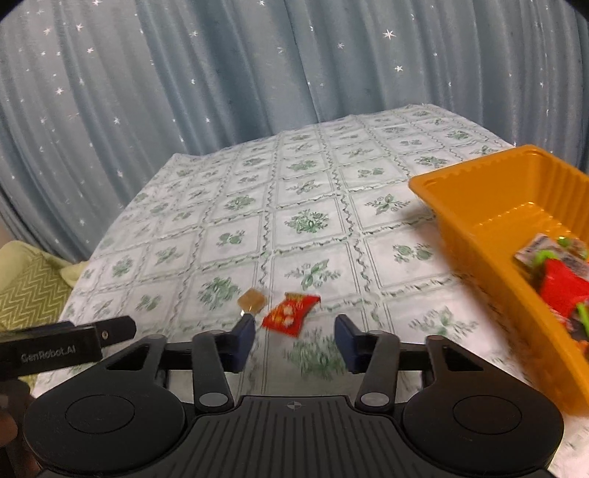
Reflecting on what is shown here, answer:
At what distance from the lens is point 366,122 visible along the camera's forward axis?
573 mm

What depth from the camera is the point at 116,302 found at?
323mm

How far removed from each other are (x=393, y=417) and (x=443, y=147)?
0.47 meters

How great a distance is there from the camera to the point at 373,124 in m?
0.55

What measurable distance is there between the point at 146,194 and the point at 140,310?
0.42 metres

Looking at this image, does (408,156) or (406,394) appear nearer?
(406,394)

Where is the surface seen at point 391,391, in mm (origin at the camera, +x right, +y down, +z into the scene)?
(24, 34, 60)

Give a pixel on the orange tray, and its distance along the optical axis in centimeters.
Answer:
(475, 183), 23.2 centimeters

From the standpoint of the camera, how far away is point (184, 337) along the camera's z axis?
249 mm

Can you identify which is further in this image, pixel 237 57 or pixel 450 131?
pixel 237 57

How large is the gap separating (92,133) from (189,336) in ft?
2.75

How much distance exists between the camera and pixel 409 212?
0.970ft

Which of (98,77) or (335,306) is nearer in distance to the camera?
(335,306)

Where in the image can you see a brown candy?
(251, 300)

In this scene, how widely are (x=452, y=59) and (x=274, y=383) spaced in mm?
946

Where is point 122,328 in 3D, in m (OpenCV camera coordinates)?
(-0.127, 0.054, 0.171)

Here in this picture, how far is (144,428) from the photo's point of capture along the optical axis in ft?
0.14

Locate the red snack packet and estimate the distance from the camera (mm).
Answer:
(290, 315), 225 mm

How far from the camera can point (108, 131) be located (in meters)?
0.68

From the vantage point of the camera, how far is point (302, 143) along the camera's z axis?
0.55 meters
